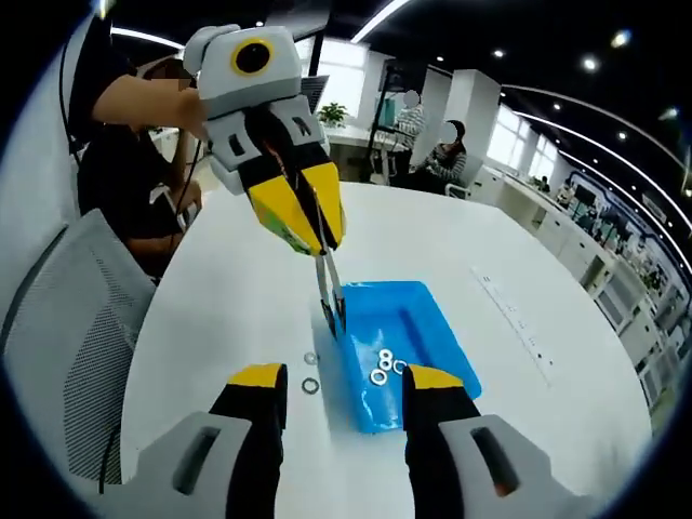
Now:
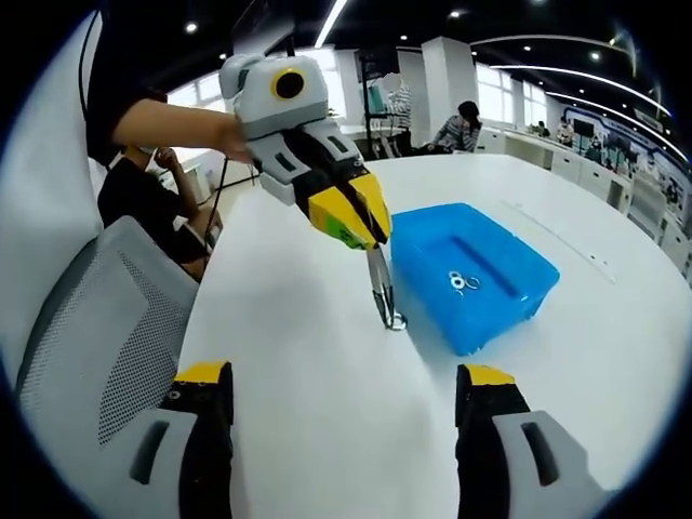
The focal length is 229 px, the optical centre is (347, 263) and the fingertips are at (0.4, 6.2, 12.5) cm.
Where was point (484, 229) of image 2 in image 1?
[430, 315]
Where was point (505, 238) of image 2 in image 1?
[444, 333]
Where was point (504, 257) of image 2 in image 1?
[438, 352]
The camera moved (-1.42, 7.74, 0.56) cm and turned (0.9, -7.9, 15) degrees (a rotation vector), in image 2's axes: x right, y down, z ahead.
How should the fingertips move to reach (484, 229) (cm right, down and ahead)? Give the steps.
Same point in image 1: (430, 315)
Lens distortion: too large to triangulate
Depth ≈ 24.0 cm
Right of the camera ≈ 16.7 cm
Down from the camera ≈ -4.1 cm
From the fingertips = (right, down, depth) − fingertips = (16.7, -4.1, 24.0) − (0.4, 6.2, 12.5) = (16.3, -10.3, 11.5) cm
Between the fingers? no
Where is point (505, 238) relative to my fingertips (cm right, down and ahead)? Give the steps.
Same point in image 1: (444, 333)
Lens distortion: too large to triangulate
Depth ≈ 20.9 cm
Right of the camera ≈ 17.5 cm
Down from the camera ≈ -2.8 cm
From the fingertips = (right, down, depth) − fingertips = (17.5, -2.8, 20.9) − (0.4, 6.2, 12.5) = (17.1, -9.0, 8.4) cm
Between the fingers? no
